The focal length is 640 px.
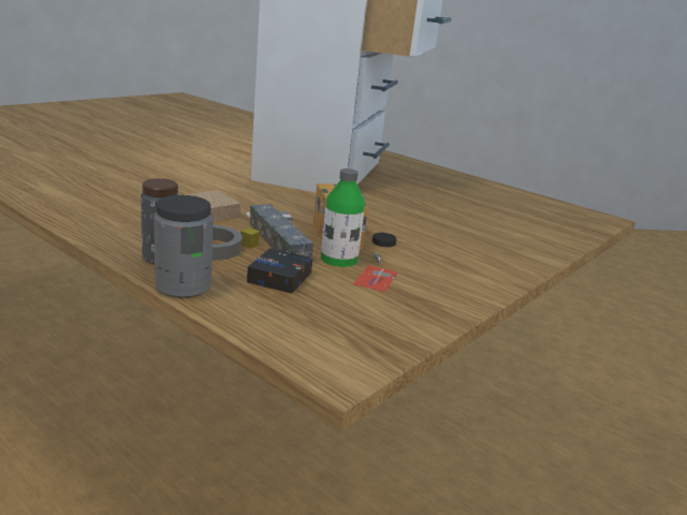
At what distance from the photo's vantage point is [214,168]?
1.538 metres

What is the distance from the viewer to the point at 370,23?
130.5cm

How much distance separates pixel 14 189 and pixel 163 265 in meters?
0.569

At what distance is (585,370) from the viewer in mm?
2618

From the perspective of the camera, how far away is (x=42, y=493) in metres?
1.702

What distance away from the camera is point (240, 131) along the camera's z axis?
6.330ft

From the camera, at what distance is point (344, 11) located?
129.2cm

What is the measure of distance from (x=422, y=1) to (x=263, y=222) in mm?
546

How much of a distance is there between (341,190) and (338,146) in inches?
14.79

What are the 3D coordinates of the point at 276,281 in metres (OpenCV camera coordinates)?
(-0.103, 0.037, 0.974)

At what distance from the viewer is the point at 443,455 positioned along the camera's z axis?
6.697 ft

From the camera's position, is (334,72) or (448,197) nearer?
(334,72)

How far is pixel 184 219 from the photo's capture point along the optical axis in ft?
2.858

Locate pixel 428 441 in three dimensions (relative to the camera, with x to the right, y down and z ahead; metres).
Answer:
(0.278, 0.602, 2.095)

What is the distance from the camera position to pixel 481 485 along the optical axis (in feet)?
6.353

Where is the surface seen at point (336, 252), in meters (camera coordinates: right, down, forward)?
(-0.012, -0.008, 1.075)

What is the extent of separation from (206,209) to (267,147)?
0.582 metres

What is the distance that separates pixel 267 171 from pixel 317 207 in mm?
286

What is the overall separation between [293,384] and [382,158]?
1.134m
